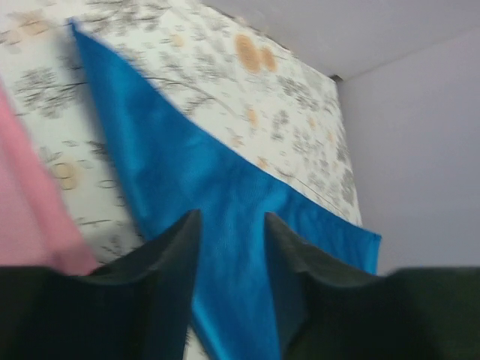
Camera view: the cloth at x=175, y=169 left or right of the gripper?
left
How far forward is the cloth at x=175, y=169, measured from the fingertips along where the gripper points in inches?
1.7 in
